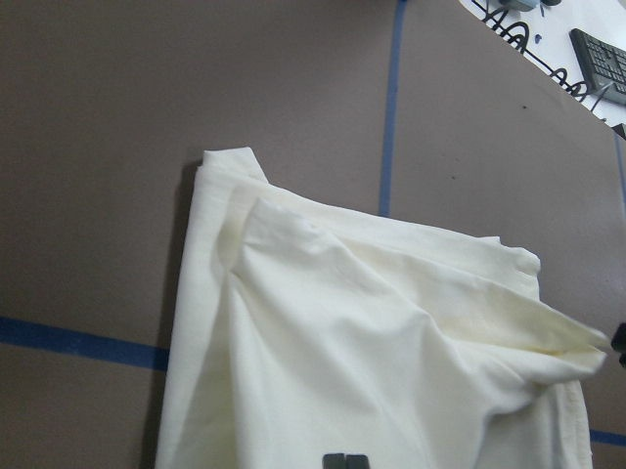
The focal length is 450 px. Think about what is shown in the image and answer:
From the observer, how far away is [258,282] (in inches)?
8.92

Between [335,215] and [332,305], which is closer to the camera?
[332,305]

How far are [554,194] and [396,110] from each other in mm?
229

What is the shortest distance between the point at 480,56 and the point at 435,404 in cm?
36.3

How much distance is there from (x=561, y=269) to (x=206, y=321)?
383mm

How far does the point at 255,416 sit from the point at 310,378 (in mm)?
35

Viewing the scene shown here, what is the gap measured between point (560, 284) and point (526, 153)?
0.455 ft

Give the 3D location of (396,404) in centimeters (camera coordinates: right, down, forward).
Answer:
(4.7, 9.5, 25.8)

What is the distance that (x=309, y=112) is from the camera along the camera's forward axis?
31.3 centimetres

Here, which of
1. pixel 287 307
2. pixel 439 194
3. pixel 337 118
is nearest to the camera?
pixel 287 307

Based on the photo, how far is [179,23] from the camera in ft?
0.875

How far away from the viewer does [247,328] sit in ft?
0.708

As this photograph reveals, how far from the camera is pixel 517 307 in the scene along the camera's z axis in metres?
0.358

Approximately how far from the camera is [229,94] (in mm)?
276

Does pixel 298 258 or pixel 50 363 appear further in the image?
pixel 298 258

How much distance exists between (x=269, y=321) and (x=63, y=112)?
140 millimetres

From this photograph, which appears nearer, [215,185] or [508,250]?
[215,185]

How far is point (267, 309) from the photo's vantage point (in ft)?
0.734

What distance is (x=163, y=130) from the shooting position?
242 millimetres

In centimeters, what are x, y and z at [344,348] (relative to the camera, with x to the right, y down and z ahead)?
(1.7, 5.9, 24.1)

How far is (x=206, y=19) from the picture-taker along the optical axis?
0.921 ft

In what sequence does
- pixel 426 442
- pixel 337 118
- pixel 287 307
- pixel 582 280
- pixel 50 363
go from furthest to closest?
pixel 582 280
pixel 337 118
pixel 426 442
pixel 287 307
pixel 50 363

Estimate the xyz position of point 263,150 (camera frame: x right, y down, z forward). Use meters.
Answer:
(-0.030, -0.052, 0.276)
